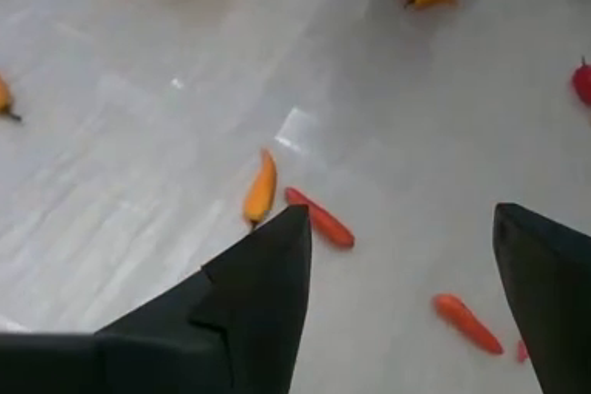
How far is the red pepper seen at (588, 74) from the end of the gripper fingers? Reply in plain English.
Distance from the fingertips to the red pepper seen at (588, 74): 42.6 centimetres.
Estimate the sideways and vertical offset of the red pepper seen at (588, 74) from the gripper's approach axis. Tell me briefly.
It's 21.0 centimetres to the right and 4.1 centimetres down.
